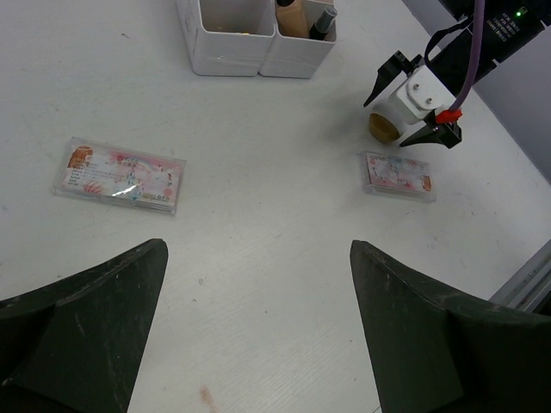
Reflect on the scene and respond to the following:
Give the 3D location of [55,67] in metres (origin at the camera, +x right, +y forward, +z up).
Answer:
(-0.242, 0.379, 0.162)

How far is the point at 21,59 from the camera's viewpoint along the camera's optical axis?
0.370 m

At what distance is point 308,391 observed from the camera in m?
0.334

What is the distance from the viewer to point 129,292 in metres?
0.113

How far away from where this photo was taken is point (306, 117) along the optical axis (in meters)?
0.480

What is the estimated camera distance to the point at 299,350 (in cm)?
34.8

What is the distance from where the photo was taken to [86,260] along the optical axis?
31.3 cm

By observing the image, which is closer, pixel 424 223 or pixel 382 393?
pixel 382 393

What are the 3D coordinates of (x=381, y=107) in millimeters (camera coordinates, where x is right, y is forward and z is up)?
(182, 543, 166)

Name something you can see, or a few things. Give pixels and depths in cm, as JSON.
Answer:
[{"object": "white compartment box", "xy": [225, 63], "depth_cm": 43.6}]

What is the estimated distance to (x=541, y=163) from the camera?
0.664 meters

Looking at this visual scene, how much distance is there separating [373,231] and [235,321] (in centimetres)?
21.5

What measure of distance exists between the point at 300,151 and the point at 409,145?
17.2 cm

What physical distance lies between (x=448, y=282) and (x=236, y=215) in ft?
0.983

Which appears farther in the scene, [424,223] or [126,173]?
[424,223]

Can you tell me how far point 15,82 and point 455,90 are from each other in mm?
490

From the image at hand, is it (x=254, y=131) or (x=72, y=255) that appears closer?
(x=72, y=255)

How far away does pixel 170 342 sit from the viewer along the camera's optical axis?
31.1 centimetres
